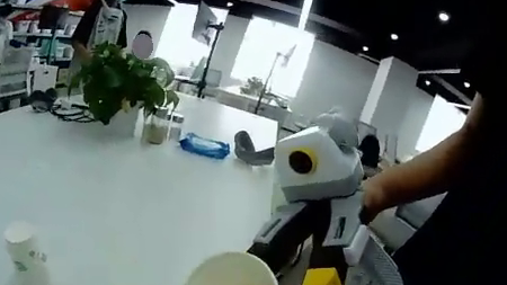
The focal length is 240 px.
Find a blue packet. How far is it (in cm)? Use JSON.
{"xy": [194, 143], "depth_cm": 77.8}
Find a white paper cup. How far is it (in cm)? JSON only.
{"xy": [229, 273], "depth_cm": 13.4}
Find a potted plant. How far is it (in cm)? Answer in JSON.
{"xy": [121, 83], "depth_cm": 55.7}
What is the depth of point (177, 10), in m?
4.587
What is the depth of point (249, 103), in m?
3.451
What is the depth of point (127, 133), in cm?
71.8
